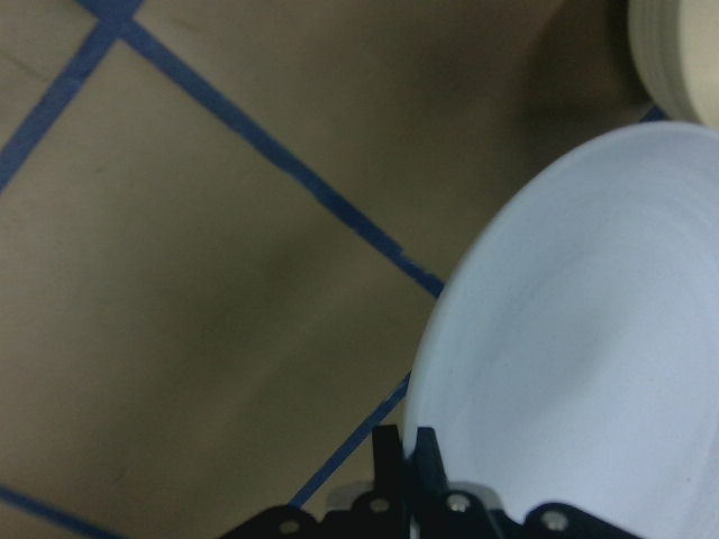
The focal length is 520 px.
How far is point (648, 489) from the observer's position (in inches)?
8.64

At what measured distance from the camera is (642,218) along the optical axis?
0.611 ft

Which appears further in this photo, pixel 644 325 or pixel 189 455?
pixel 189 455

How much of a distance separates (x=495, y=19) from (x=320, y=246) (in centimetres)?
14.0

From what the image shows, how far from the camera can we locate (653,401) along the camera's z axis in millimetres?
215

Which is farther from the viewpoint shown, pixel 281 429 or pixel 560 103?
pixel 281 429

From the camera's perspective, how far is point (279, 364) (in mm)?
284

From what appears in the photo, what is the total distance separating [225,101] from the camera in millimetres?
234

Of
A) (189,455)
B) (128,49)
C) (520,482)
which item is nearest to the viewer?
(520,482)

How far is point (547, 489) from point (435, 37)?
20.4 cm

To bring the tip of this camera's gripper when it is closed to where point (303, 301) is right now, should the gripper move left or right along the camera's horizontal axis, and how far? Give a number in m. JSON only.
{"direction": "left", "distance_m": 0.044}

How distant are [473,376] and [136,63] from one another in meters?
0.189

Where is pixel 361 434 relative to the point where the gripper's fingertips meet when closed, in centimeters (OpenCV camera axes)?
(-1.4, 4.1, 15.0)

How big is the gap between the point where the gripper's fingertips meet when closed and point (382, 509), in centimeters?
5.1

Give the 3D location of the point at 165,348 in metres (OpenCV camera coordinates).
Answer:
(-0.102, 0.041, 0.266)

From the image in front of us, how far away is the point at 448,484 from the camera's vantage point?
0.126 m

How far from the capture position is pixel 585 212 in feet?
0.578

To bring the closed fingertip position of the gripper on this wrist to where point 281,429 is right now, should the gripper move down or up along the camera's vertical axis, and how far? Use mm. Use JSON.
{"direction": "down", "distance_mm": 34}

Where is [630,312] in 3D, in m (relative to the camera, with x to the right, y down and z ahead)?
(0.104, 0.017, 0.202)

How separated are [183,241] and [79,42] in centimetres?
9.4

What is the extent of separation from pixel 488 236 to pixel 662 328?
0.327ft

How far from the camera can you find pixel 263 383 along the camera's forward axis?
28.6cm

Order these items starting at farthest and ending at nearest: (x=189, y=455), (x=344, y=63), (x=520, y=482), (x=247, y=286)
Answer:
(x=189, y=455)
(x=247, y=286)
(x=344, y=63)
(x=520, y=482)

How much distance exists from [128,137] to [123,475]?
7.14 inches

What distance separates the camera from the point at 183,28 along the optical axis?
22.2 cm

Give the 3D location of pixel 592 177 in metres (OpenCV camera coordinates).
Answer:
(0.074, -0.029, 0.168)

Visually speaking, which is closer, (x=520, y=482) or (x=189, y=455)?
(x=520, y=482)
